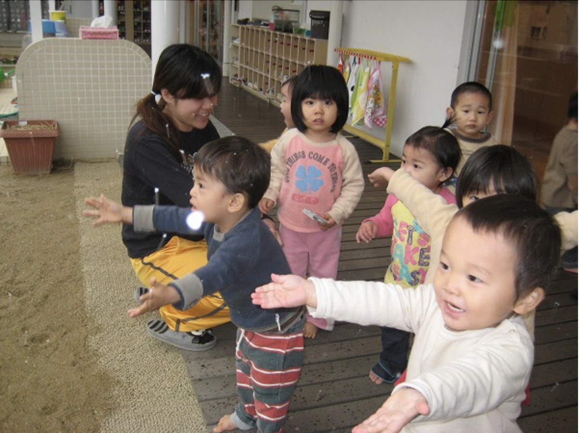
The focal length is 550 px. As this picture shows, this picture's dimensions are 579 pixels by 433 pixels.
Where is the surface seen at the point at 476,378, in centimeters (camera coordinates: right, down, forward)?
(35, 30, 103)

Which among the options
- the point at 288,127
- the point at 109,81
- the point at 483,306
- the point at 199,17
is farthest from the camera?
the point at 199,17

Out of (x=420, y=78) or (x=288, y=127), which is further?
(x=420, y=78)

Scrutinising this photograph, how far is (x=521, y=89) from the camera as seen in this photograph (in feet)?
15.4

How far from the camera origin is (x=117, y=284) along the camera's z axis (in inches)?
122

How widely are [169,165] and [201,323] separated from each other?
72 centimetres

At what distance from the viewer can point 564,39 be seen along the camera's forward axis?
4.19m

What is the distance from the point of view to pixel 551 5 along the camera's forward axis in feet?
13.9

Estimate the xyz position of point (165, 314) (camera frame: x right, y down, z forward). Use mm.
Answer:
(-564, 444, 2500)

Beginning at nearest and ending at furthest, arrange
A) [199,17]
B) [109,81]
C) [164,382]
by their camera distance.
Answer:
[164,382] < [109,81] < [199,17]

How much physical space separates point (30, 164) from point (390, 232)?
12.8ft

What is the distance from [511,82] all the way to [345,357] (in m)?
3.33

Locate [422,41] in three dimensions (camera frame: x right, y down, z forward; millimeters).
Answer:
(1402, -1839, 5785)

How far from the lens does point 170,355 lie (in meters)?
2.47

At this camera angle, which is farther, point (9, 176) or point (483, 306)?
point (9, 176)

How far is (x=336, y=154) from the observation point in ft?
8.25

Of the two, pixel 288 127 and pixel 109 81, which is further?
pixel 109 81

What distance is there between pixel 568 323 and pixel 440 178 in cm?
145

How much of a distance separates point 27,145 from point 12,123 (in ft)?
0.94

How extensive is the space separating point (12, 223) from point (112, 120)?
1902 millimetres

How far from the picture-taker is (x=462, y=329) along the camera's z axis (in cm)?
116

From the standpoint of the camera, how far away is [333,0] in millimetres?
7086

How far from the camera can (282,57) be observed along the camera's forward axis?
8.96m
